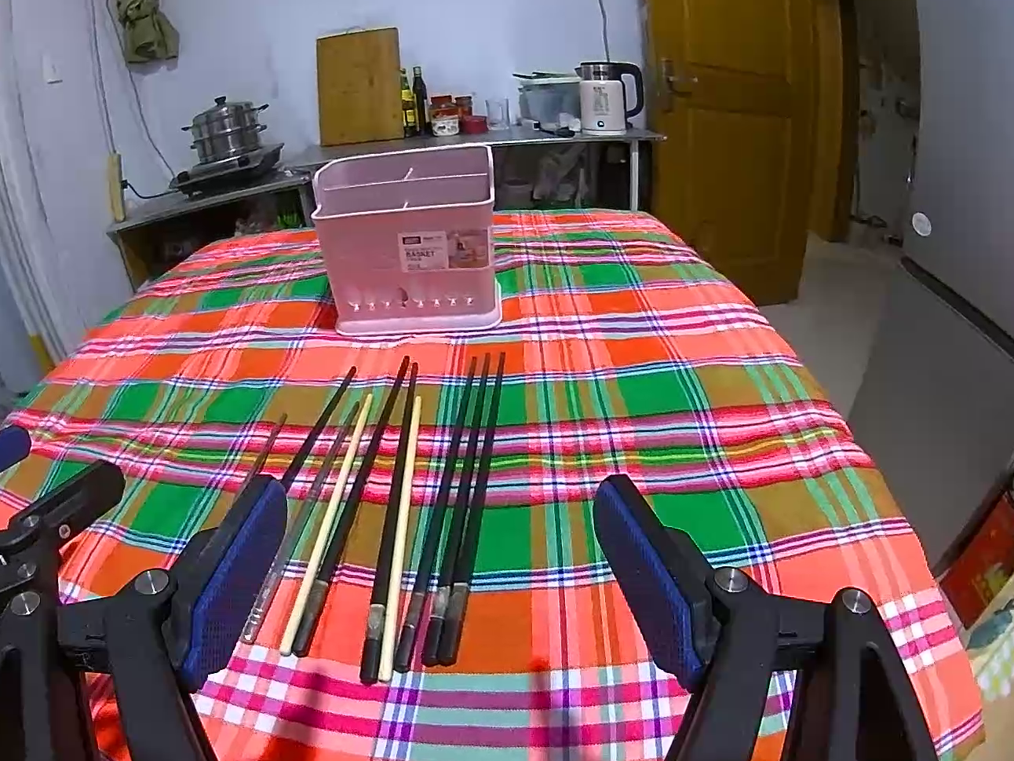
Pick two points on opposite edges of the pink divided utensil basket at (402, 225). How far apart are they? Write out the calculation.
Physical size ≈ 14.0 cm
Opposite edges: (320, 246), (492, 236)
Size in pixels = sqrt((492 - 320)^2 + (246 - 236)^2) = 172 px
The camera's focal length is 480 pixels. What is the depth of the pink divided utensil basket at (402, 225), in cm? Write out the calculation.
Depth = focal length * physical size / size in pixels = 480 * 14.0 / 172 = 39.1 cm
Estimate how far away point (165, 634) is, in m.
0.06
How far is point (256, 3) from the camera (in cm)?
139.3
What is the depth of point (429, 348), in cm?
38.5
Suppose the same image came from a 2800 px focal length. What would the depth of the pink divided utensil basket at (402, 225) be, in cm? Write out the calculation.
Depth = focal length * physical size / size in pixels = 2800 * 14.0 / 172 = 227.9 cm
